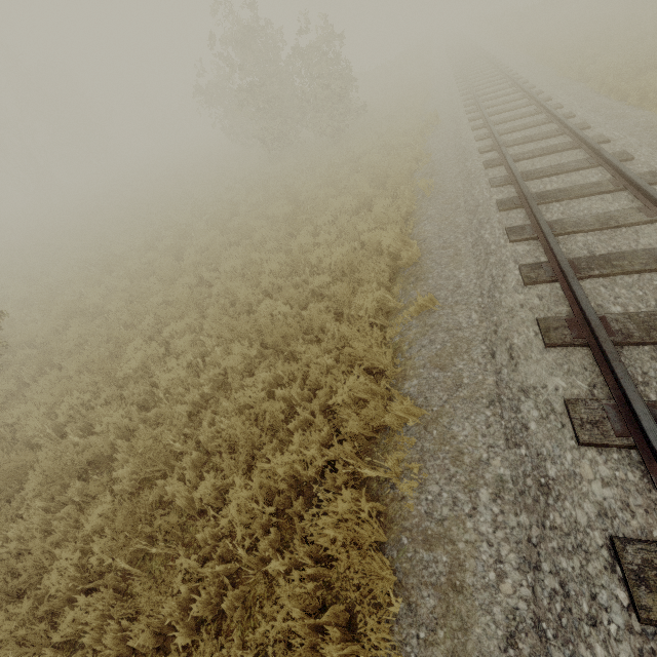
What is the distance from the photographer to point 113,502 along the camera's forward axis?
4.49m

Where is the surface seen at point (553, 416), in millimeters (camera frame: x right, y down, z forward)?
(2204, 858, 3213)

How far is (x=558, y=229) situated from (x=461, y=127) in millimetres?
8204

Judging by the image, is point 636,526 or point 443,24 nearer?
point 636,526

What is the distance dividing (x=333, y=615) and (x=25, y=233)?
33.5 metres

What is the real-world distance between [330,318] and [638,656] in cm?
497

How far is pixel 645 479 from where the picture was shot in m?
2.64

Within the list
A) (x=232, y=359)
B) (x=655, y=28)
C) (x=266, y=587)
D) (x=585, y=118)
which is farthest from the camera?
(x=655, y=28)

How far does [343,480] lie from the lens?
3676 mm

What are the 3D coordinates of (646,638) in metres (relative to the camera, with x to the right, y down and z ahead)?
(1.99, 1.93, 2.05)

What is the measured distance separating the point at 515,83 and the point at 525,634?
1738 cm

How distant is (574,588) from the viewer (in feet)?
7.63

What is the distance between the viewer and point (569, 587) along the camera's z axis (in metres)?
2.34

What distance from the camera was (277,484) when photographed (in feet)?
13.2

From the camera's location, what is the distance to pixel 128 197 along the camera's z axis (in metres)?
22.4

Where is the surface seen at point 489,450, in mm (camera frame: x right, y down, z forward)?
(1617, 1224, 3307)

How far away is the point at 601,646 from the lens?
6.86 ft

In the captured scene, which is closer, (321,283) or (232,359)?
(232,359)

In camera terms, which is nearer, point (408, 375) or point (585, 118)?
point (408, 375)

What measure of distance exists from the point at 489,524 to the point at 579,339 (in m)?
2.30

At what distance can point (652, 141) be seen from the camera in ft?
23.0

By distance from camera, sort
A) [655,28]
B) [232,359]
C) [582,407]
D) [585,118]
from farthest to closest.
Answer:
[655,28]
[585,118]
[232,359]
[582,407]

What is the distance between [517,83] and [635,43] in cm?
606
